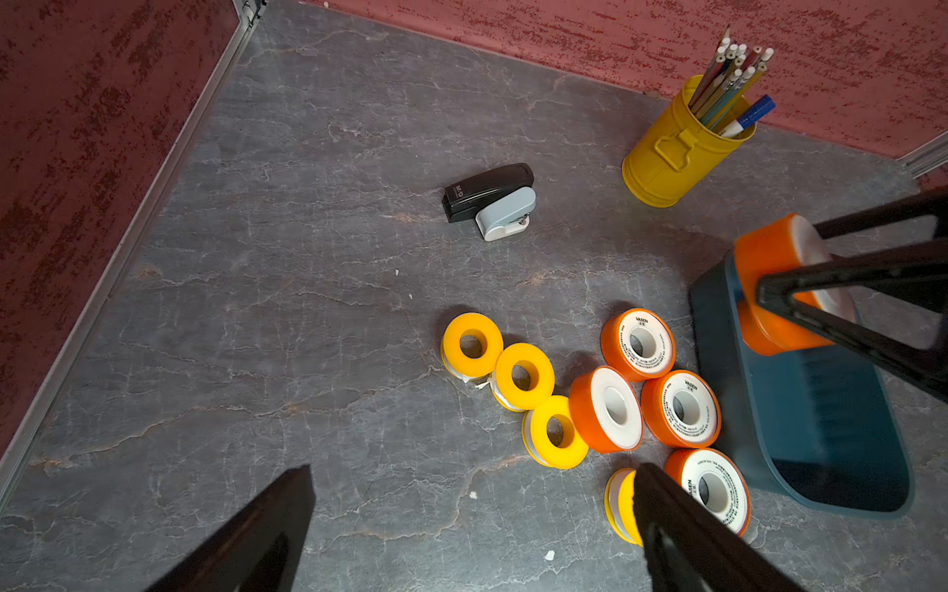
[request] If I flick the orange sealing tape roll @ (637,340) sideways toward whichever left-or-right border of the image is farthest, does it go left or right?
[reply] left
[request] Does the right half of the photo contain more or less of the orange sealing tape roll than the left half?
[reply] more
